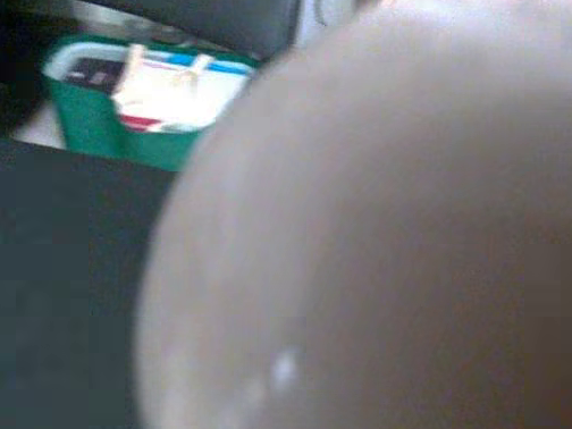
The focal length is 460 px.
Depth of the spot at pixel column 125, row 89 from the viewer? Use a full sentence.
The spot at pixel column 125, row 89 sits 80.5 centimeters from the camera.
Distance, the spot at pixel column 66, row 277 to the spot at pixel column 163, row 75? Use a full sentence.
Measured point to point, the spot at pixel column 66, row 277 and the spot at pixel column 163, row 75 are 55.1 centimeters apart.
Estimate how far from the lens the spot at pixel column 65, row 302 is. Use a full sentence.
Measured from the camera, the spot at pixel column 65, row 302 is 36.3 centimeters away.
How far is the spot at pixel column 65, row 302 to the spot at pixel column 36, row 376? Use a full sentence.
The actual distance between the spot at pixel column 65, row 302 and the spot at pixel column 36, row 376 is close to 5.9 centimeters.
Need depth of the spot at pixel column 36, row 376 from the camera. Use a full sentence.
In camera coordinates, the spot at pixel column 36, row 376 has a depth of 32.3 centimeters.
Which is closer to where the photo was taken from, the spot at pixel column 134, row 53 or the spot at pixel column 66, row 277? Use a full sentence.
Of the spot at pixel column 66, row 277 and the spot at pixel column 134, row 53, the one nearer the lens is the spot at pixel column 66, row 277.
